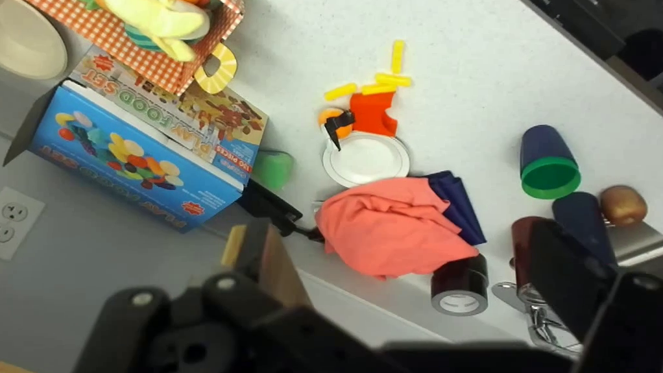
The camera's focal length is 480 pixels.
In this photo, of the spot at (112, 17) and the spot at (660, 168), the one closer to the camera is the spot at (112, 17).
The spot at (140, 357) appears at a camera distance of 9.1 centimetres.
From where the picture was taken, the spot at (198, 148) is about 64.6 centimetres away.
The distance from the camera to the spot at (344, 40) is 68.1 centimetres.
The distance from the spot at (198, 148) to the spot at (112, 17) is 20.4 centimetres.
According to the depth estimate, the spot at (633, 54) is 148.3 centimetres from the camera.
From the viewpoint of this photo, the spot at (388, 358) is 9.3 centimetres away.
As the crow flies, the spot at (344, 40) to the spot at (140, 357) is 64.0 centimetres.
